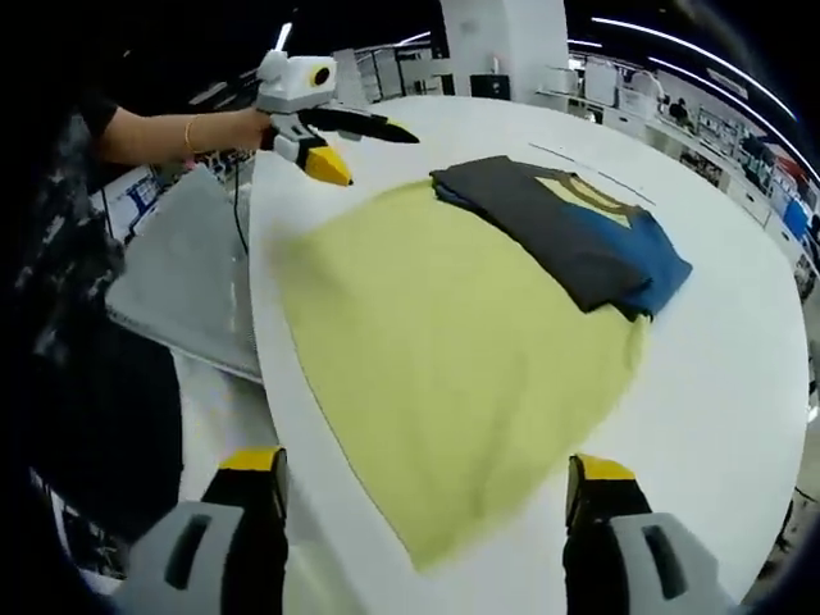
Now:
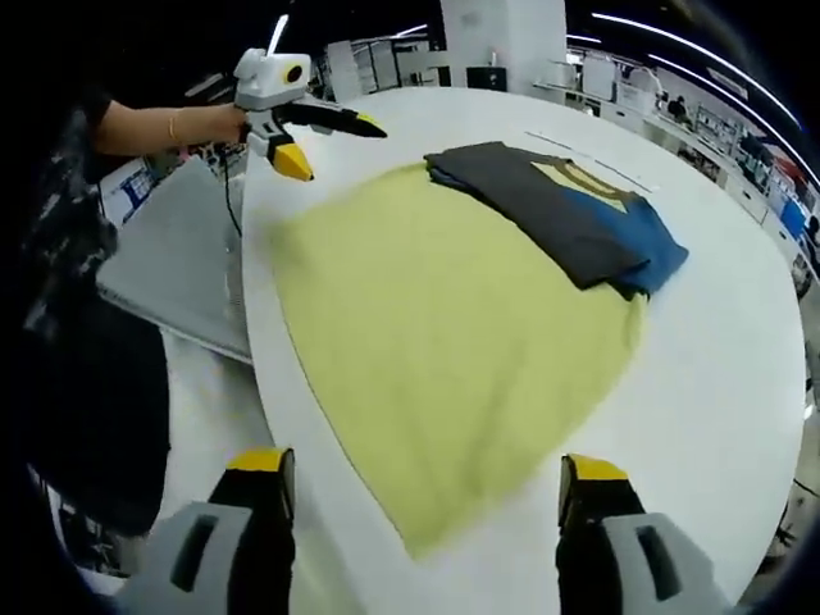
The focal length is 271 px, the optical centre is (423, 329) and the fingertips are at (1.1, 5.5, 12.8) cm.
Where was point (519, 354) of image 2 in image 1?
[522, 376]
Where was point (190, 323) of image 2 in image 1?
[199, 344]
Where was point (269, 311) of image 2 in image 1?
[279, 330]
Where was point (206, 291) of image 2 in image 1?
[212, 307]
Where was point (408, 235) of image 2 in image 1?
[414, 255]
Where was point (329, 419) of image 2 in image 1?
[337, 436]
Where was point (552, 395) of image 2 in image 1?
[555, 415]
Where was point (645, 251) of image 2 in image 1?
[648, 269]
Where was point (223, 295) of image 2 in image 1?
[229, 305]
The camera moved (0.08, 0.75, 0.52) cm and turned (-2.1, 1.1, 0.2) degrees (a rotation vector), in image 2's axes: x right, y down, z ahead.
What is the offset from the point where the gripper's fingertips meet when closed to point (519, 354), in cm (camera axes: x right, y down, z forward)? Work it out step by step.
Same point in image 1: (522, 376)
Lens distortion: small
Without the rotation = (522, 376) rotated by (2.1, -1.1, -0.2) degrees = (516, 365)
Disparity in y = 365 − 354 = 11 px
Pixels from centre = 365 − 329 = 36 px
Depth = (focal length × move down − pixels from centre × move ahead) ÷ disparity = (271 × 0.75 − 36 × 0.52) ÷ 11 = (203.25 − 18.72) ÷ 11 = 184.53 ÷ 11 = 16.8 cm
Right of the camera ≈ 6.2 cm
Down from the camera ≈ 1.6 cm
From the fingertips = (right, down, depth) − fingertips = (6.2, 1.6, 16.8) − (1.1, 5.5, 12.8) = (5.1, -3.9, 4.0) cm
Between the fingers? no
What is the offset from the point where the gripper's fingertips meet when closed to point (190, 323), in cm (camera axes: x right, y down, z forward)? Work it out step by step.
Same point in image 1: (199, 344)
Lens distortion: noticeable, but triangulation still works here
Without the rotation = (199, 344) rotated by (2.1, -1.1, -0.2) degrees = (190, 335)
Disparity in y = 335 − 323 = 12 px
Pixels from centre = 335 − 329 = 6 px
Depth = (focal length × move down − pixels from centre × move ahead) ÷ disparity = (271 × 0.75 − 6 × 0.52) ÷ 12 = (203.25 − 3.12) ÷ 12 = 200.13 ÷ 12 = 16.7 cm
Right of the camera ≈ -19.8 cm
Down from the camera ≈ -0.6 cm
From the fingertips = (right, down, depth) − fingertips = (-19.8, -0.6, 16.7) − (1.1, 5.5, 12.8) = (-20.9, -6.1, 3.9) cm
Between the fingers? no
